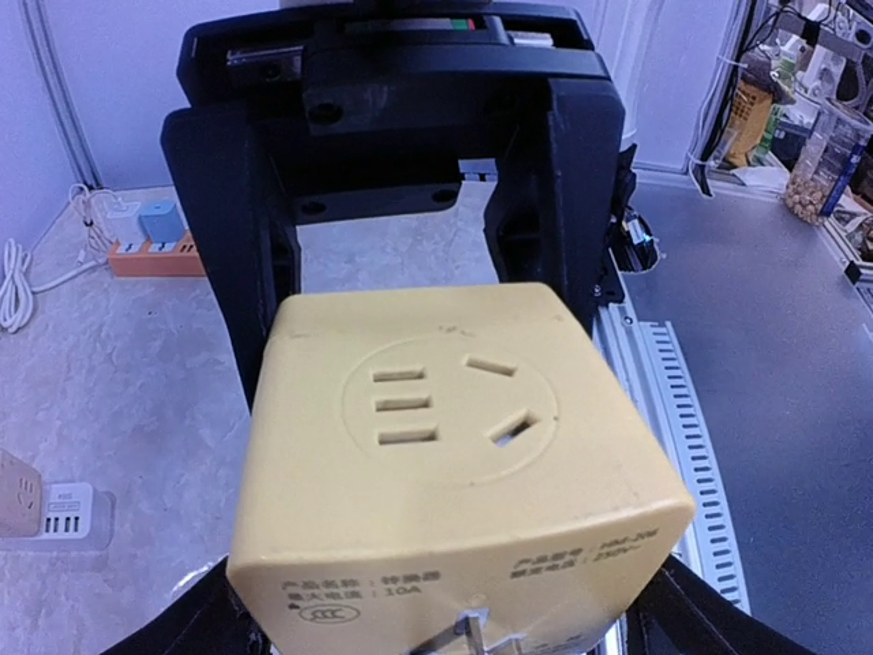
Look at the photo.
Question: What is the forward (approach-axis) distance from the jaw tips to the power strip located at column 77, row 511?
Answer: 0.131 meters

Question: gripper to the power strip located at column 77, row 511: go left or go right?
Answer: Left

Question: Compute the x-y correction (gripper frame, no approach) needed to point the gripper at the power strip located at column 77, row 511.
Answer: 0.282 meters to the left; 0.166 meters down

